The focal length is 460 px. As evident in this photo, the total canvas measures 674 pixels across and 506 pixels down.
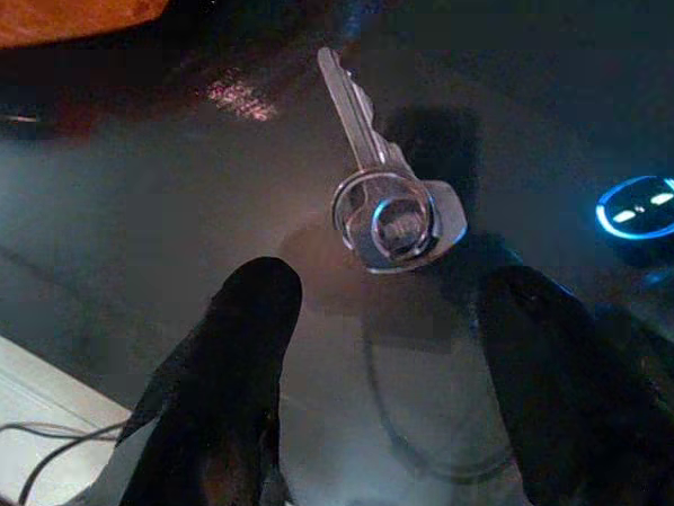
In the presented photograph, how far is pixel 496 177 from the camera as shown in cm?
12.4

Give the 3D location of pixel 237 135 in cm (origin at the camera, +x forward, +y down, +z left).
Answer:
(14.2, -3.6, 3.1)

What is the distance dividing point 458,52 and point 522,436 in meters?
0.094

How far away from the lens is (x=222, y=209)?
0.150 metres

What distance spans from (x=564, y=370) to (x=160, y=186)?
0.435 ft

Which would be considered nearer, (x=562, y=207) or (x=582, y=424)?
(x=582, y=424)

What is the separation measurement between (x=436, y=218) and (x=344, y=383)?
0.251 feet

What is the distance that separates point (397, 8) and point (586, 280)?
89 mm

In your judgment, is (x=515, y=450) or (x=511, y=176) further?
(x=511, y=176)

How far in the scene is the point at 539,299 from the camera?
0.257ft

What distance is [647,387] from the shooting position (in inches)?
2.47

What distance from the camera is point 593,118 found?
115 millimetres

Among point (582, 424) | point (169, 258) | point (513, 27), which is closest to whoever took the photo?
point (582, 424)

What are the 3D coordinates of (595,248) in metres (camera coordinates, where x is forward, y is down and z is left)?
(0.121, -0.001, -0.069)

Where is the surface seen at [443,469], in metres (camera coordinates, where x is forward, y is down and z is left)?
(0.157, 0.074, -0.036)

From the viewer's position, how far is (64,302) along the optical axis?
0.589 ft

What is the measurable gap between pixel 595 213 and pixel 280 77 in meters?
0.095

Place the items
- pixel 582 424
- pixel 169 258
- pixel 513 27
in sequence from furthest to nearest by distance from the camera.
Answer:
pixel 169 258 → pixel 513 27 → pixel 582 424

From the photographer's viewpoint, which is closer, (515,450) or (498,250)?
(515,450)

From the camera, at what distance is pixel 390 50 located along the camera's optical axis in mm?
123

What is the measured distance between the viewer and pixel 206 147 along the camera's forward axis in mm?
145

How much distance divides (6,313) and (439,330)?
17.2 cm

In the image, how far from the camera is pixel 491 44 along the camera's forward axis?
0.381 ft
